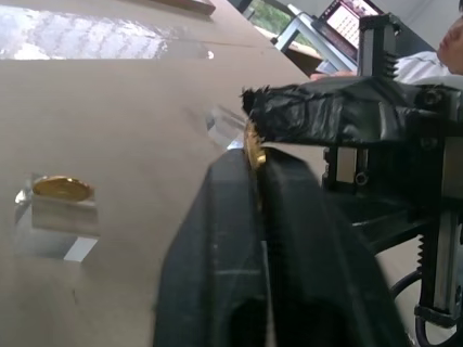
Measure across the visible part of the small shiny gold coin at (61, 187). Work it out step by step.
Real size ≈ 2.4 cm
Edges: (34, 182), (92, 193)
Apparent size = sqrt((92 - 34)^2 + (193 - 182)^2) = 59 px
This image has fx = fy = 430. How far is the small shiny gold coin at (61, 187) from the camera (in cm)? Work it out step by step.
Depth = focal length * real size / apparent size = 430 * 2.4 / 59 = 17.5 cm
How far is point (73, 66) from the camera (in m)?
0.29
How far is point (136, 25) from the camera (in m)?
0.40
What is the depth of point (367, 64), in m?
0.15
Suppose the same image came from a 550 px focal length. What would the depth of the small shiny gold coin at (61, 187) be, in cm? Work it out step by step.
Depth = focal length * real size / apparent size = 550 * 2.4 / 59 = 22.4 cm
